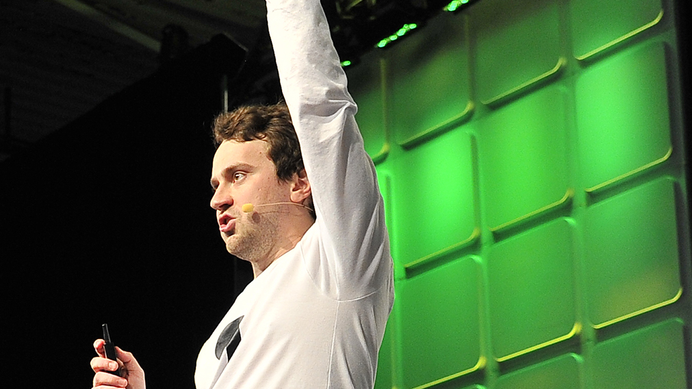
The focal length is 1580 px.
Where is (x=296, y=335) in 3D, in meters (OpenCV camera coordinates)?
(-0.06, 0.18, 2.00)

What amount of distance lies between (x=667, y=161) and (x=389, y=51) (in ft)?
5.55

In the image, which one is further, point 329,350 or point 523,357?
point 523,357

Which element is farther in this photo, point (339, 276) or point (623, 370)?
point (623, 370)

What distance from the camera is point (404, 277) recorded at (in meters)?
6.38

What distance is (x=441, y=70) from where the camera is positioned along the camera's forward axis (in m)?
6.38

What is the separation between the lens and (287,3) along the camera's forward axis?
198cm

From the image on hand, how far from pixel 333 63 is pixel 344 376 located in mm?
395

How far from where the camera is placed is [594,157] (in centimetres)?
560

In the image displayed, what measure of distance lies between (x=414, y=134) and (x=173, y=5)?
158cm

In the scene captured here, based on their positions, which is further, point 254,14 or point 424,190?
point 254,14

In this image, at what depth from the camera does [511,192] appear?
5.91m

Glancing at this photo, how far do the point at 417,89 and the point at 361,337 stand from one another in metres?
4.49

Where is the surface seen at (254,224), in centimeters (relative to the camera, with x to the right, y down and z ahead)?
(-12, 4, 211)

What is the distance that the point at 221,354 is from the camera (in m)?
2.08

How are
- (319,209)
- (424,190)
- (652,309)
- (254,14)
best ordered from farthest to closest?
(254,14)
(424,190)
(652,309)
(319,209)

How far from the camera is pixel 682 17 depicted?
5.36 meters

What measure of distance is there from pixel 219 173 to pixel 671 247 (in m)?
3.37

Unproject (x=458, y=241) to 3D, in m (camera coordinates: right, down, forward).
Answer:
(0.43, 0.18, 6.15)

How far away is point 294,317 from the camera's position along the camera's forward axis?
2.01 metres

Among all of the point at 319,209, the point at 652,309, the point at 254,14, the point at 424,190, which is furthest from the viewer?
the point at 254,14

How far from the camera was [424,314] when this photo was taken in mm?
6213

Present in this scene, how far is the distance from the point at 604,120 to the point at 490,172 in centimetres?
60
